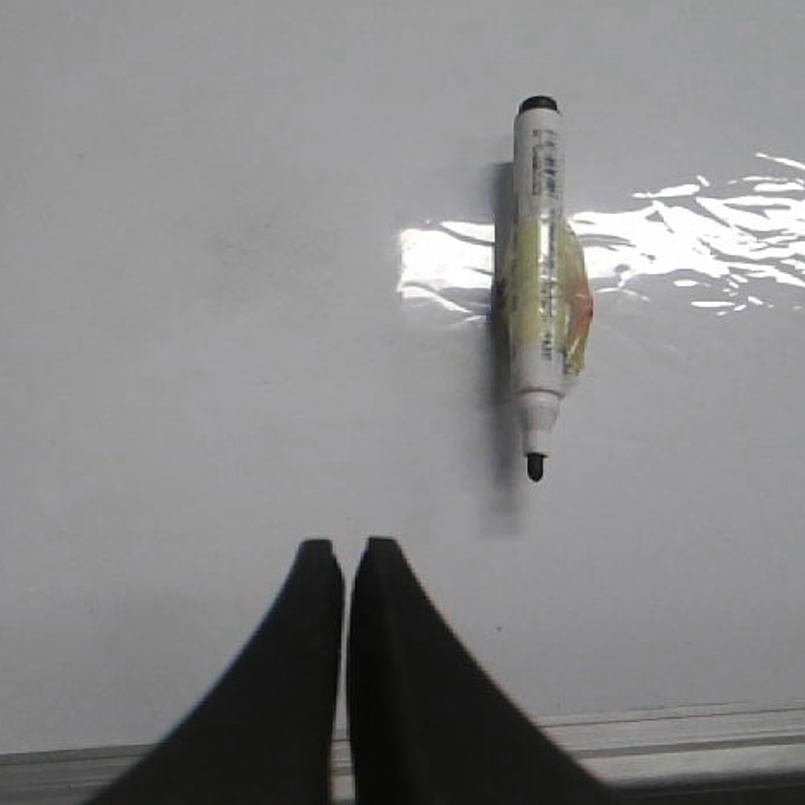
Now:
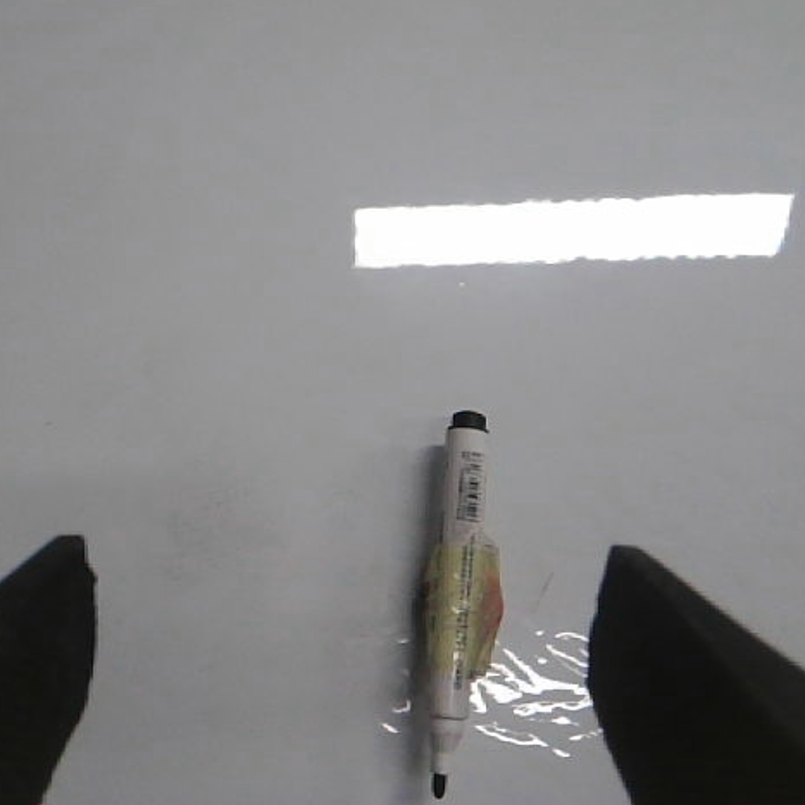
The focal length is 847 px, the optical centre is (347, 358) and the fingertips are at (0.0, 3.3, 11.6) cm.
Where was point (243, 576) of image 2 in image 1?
[298, 292]
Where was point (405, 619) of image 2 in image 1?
[482, 329]
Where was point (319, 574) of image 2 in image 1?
[381, 288]
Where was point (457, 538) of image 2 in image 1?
[535, 212]
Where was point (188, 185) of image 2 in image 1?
out of view
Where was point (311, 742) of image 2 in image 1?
[382, 454]
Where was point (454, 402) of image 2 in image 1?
[518, 96]
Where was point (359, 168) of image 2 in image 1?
out of view
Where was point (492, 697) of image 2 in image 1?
[587, 406]
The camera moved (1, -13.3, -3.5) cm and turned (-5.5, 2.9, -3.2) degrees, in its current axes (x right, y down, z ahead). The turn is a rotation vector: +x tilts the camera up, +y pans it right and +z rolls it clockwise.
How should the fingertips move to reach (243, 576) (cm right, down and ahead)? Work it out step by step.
Same point in image 1: (298, 292)
Lens distortion: small
With the camera's turn undone = (298, 292) rotated by (5.5, -2.9, 3.2) degrees = (260, 205)
Disparity in y = 205 - 576 = -371 px
Pixels from centre = 205 - 358 = -153 px
Depth = (focal length * move down - pixels from centre * move ahead) / disparity = (847 * (-13.3) - (-153) * (-3.5)) / (-371) = (-11265.1 - 535.5) / (-371) = -11800.6 / (-371) = 31.8 cm
Right of the camera = (x - centre x) * depth / focal length = (243 - 347) * 31.8 / 847 = -3.9 cm
Down from the camera = (y - centre y) * depth / focal length = (576 - 358) * 31.8 / 847 = 8.2 cm
Offset = (right, down, depth) - fingertips = (-3.9, 8.2, 31.8) - (0.0, 3.3, 11.6) = (-3.9, 4.9, 20.2) cm
Between the fingers? no
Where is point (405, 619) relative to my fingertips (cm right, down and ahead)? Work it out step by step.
Same point in image 1: (482, 329)
Lens distortion: small
With the camera's turn undone = (482, 329) rotated by (5.5, -2.9, 3.2) degrees = (443, 254)
Disparity in y = 254 - 619 = -365 px
Pixels from centre = 254 - 358 = -104 px
Depth = (focal length * move down - pixels from centre * move ahead) / disparity = (847 * (-13.3) - (-104) * (-3.5)) / (-365) = (-11265.1 - 364) / (-365) = -11629.1 / (-365) = 31.9 cm
Right of the camera = (x - centre x) * depth / focal length = (405 - 347) * 31.9 / 847 = 2.2 cm
Down from the camera = (y - centre y) * depth / focal length = (619 - 358) * 31.9 / 847 = 9.8 cm
Offset = (right, down, depth) - fingertips = (2.2, 9.8, 31.9) - (0.0, 3.3, 11.6) = (2.2, 6.5, 20.3) cm
Between the fingers? no
